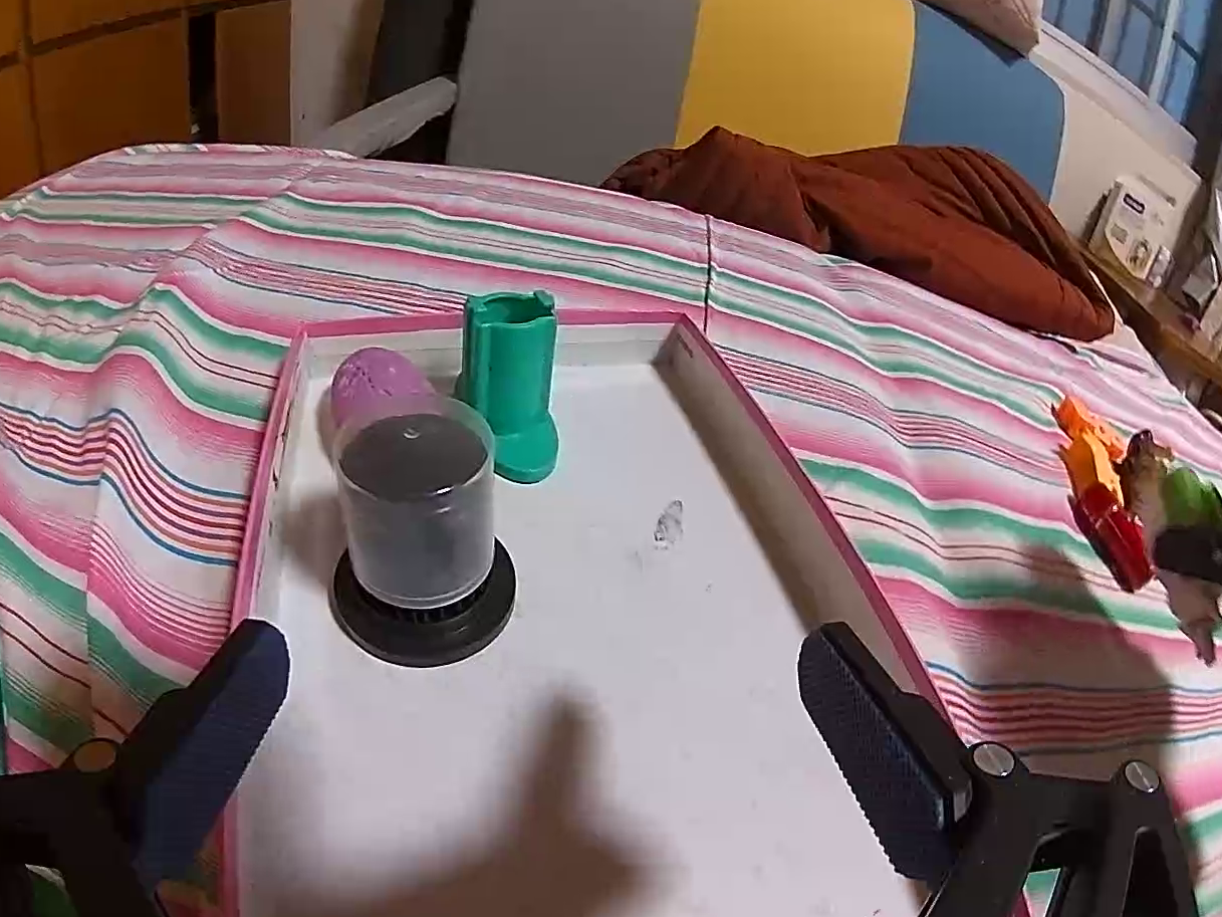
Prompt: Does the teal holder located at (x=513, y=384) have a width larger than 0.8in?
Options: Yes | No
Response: Yes

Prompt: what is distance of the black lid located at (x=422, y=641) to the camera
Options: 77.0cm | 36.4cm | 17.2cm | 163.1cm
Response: 17.2cm

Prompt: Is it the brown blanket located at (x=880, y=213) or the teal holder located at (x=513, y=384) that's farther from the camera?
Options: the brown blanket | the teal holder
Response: the brown blanket

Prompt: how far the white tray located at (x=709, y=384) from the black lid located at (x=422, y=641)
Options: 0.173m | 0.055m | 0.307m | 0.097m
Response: 0.173m

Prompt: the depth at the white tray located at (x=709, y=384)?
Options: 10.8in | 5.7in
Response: 10.8in

